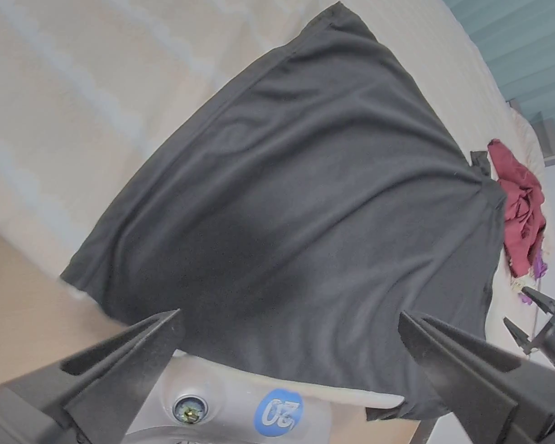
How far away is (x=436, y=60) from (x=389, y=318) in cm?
53.8

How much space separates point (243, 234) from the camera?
0.528 feet

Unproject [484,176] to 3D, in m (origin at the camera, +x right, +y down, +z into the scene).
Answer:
(0.433, -0.086, 0.380)

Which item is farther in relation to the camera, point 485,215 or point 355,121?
point 485,215

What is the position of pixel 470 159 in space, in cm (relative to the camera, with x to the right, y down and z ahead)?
(39.9, -12.4, 38.6)

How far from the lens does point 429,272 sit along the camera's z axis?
264mm

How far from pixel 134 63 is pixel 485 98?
0.996 m

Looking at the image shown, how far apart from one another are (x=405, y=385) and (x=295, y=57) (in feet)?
1.277

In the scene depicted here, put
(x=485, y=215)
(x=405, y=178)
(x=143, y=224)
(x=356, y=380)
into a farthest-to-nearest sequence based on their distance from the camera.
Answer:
(x=485, y=215) → (x=405, y=178) → (x=356, y=380) → (x=143, y=224)

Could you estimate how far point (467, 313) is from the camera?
31.8 centimetres

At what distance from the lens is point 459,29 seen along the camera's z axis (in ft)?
2.073

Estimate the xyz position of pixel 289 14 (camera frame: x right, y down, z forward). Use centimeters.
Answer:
(1.1, -22.8, 20.2)

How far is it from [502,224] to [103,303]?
2.262ft

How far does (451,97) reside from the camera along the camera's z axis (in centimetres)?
38.9

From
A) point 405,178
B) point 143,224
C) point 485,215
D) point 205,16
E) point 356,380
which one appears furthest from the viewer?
point 485,215

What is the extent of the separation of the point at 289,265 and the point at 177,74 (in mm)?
167

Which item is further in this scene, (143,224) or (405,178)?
(405,178)

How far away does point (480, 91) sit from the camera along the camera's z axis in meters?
0.554

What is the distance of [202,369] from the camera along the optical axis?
0.146m

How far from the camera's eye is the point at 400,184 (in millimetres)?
248

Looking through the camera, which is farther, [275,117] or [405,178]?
[405,178]

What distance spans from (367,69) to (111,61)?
0.876 ft

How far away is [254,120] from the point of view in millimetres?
170
